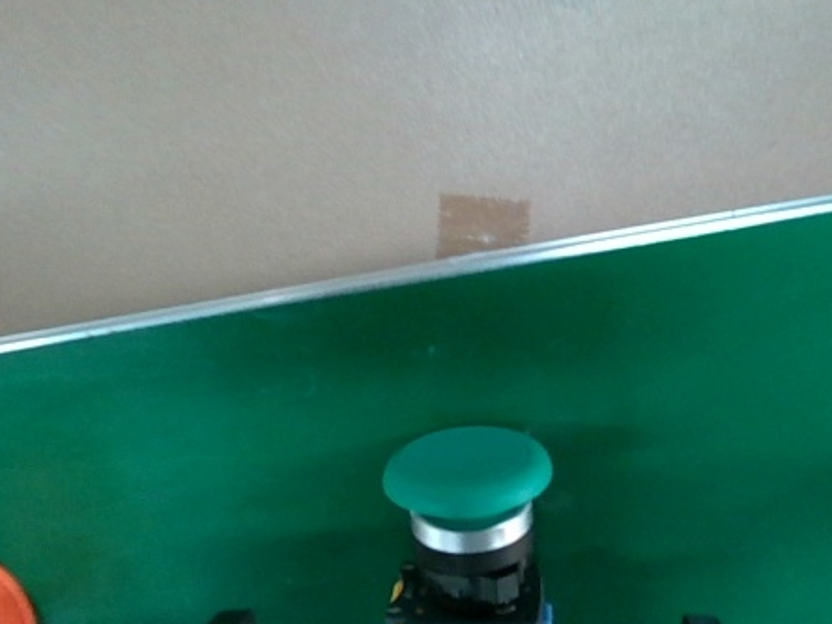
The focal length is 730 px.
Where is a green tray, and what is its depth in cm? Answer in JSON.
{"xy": [735, 378], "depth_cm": 17.7}
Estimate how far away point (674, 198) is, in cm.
23.1
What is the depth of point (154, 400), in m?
0.18
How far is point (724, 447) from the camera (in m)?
0.18
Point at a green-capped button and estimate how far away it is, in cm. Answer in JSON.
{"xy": [462, 475], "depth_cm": 16.7}
